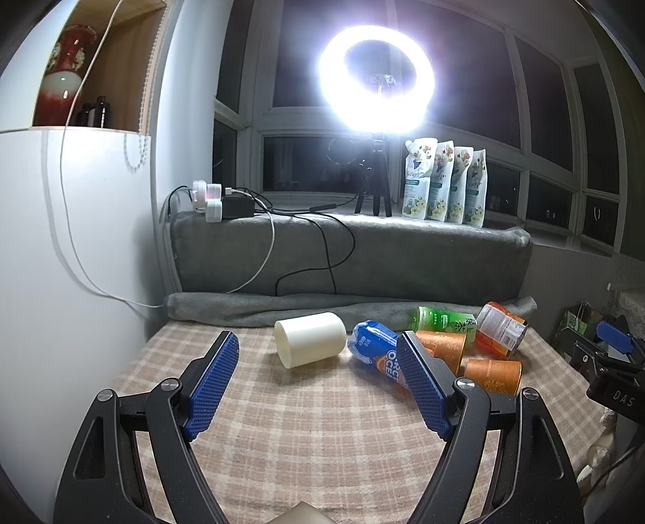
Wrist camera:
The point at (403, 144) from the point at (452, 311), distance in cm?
96.3

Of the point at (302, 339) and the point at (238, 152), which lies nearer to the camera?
point at (302, 339)

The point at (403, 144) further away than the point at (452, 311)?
yes

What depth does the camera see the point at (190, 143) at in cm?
55.2

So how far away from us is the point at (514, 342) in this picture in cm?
31.3

